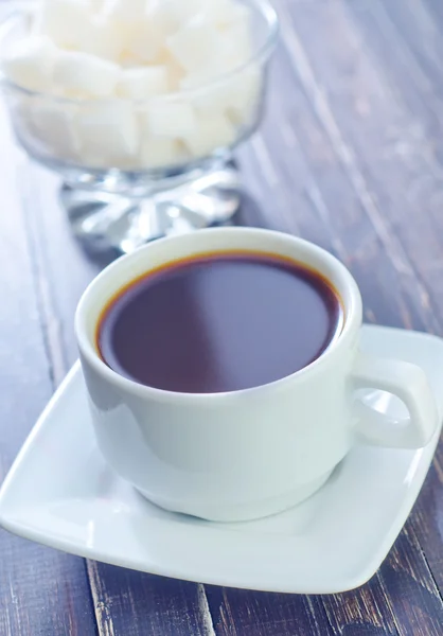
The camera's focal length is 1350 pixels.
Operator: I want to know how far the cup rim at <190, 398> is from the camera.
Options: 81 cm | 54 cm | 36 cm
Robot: 36 cm
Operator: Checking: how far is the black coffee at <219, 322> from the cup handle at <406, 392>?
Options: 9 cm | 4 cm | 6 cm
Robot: 6 cm
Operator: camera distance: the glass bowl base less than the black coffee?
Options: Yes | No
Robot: No
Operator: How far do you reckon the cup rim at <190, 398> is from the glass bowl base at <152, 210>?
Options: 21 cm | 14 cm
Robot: 21 cm
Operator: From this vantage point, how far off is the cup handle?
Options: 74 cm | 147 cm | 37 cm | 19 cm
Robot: 37 cm
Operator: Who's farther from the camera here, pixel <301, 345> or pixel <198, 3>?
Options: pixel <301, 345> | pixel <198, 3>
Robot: pixel <198, 3>
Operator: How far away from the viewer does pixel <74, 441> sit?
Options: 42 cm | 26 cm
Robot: 42 cm
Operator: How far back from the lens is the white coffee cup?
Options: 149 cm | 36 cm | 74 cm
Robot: 36 cm
